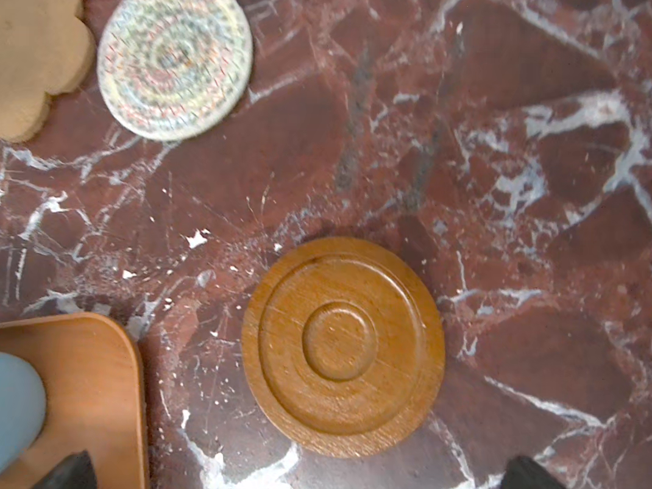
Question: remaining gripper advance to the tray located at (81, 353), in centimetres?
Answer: 14.0

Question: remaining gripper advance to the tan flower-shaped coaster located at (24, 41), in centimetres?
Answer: 25.8

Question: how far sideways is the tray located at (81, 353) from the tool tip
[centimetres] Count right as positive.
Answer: -12.8

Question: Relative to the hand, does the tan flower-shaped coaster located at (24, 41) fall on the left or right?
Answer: left

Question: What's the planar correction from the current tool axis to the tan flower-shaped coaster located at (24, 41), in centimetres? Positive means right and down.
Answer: (-18.4, -7.3)

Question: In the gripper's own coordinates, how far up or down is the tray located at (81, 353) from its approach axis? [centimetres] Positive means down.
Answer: 8.9

